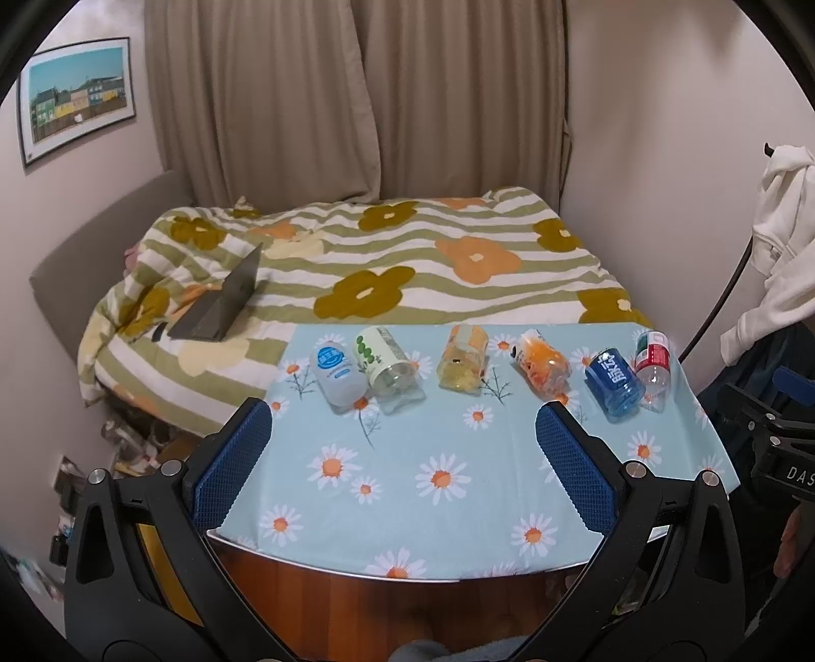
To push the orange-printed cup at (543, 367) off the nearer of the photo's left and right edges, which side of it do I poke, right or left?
Left.
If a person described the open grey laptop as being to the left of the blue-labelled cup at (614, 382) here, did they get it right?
Yes.
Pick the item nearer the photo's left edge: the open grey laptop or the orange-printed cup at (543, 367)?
The open grey laptop.
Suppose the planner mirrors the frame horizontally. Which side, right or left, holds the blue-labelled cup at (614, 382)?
Left.
